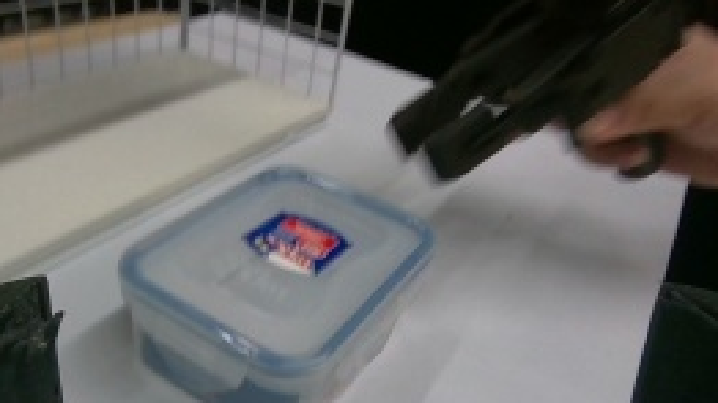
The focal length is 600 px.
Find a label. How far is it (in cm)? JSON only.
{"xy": [291, 239], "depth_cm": 24.5}
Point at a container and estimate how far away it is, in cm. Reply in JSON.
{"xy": [267, 283], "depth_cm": 22.1}
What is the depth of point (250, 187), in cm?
27.6
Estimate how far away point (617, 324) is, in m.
0.315
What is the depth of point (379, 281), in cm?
23.4
